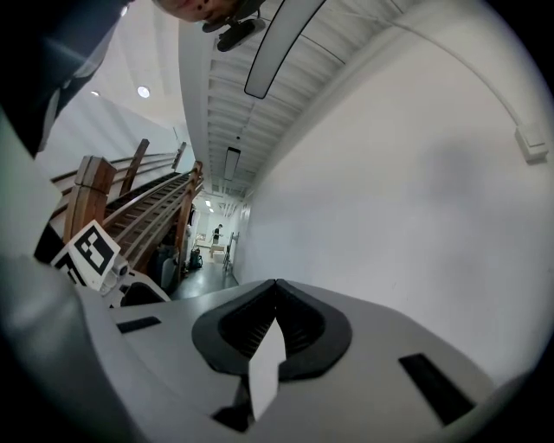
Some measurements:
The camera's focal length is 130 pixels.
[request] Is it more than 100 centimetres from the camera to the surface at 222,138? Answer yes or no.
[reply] Yes.
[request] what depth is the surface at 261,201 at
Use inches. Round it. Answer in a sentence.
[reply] The estimated depth of the surface at 261,201 from the camera is 79 inches.
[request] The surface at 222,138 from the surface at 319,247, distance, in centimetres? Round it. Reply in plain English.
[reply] Straight-line distance, the surface at 222,138 to the surface at 319,247: 226 centimetres.
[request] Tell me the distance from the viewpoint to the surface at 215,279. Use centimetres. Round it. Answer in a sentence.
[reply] The z-distance from the camera to the surface at 215,279 is 270 centimetres.
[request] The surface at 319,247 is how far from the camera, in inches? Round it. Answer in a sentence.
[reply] The estimated depth of the surface at 319,247 from the camera is 28 inches.
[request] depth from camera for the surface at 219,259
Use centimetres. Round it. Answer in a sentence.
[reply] The surface at 219,259 has a depth from the camera of 379 centimetres.
